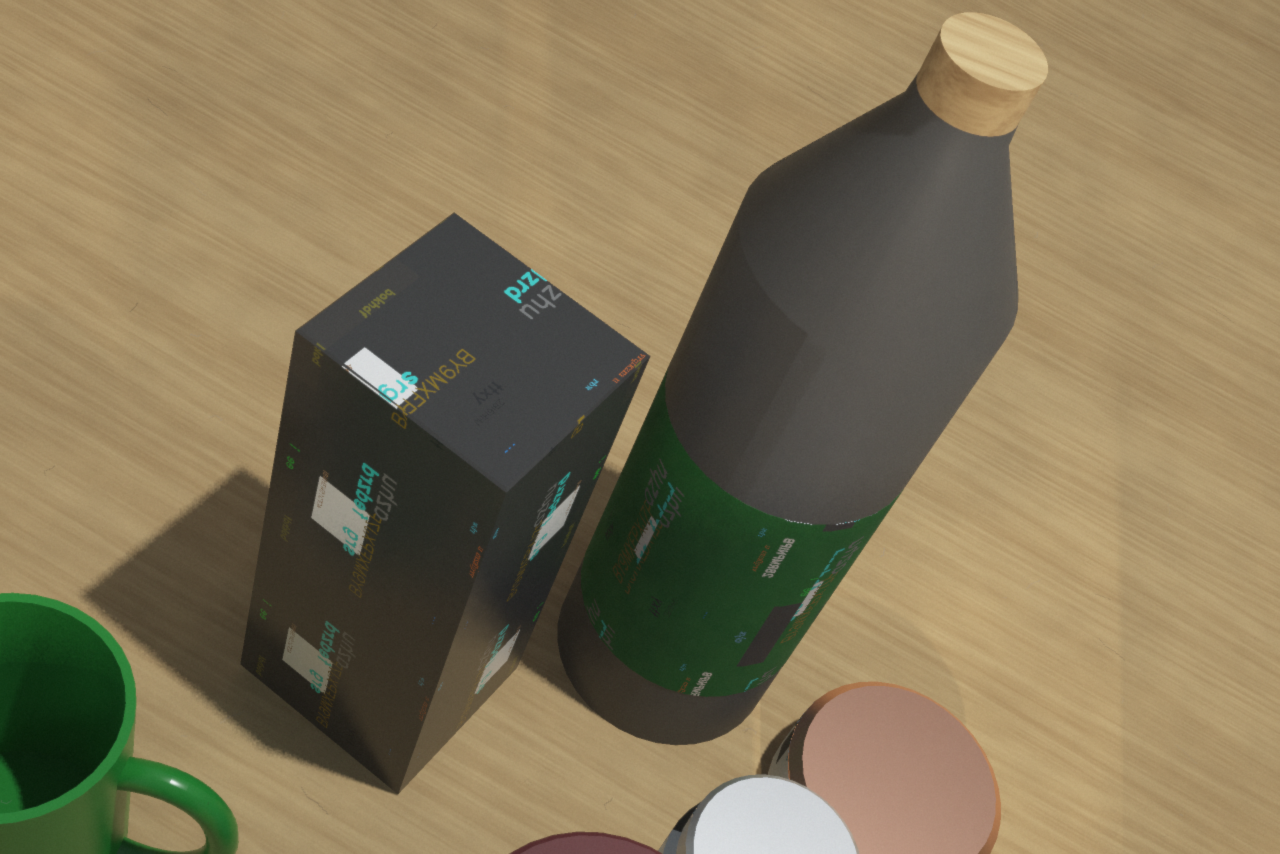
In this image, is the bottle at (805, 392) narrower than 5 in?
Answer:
Yes.
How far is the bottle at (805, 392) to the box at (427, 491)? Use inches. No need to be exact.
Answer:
4 in.
